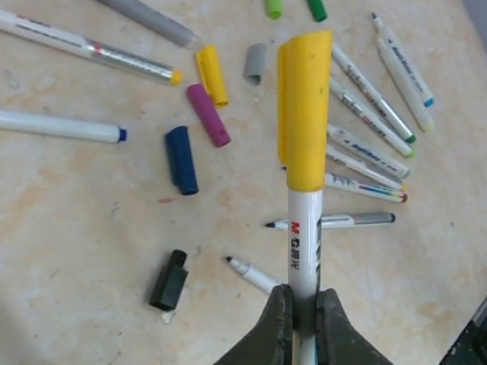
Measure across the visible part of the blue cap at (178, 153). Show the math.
Real span ≈ 4.1 cm
Edges: (174, 128), (187, 195)
Span in the image = √((187 − 174)² + (195 − 128)²) = 68 px
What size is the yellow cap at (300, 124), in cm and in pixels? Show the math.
Real span ≈ 4.0 cm
Edges: (298, 190), (305, 34)
Span in the image = √((305 − 298)² + (190 − 34)²) = 156 px
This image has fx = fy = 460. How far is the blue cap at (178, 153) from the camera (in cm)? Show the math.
Depth = focal length × real span ÷ span in the image = 460 × 4.1 ÷ 68 = 27.7 cm
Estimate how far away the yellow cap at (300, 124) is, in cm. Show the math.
Depth = focal length × real span ÷ span in the image = 460 × 4.0 ÷ 156 = 11.8 cm
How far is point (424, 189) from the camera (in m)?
0.450
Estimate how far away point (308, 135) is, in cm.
12.2
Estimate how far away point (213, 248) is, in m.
0.283
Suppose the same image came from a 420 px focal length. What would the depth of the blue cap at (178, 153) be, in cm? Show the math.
Depth = focal length × real span ÷ span in the image = 420 × 4.1 ÷ 68 = 25.3 cm
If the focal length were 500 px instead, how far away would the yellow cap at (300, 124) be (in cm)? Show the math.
Depth = focal length × real span ÷ span in the image = 500 × 4.0 ÷ 156 = 12.8 cm
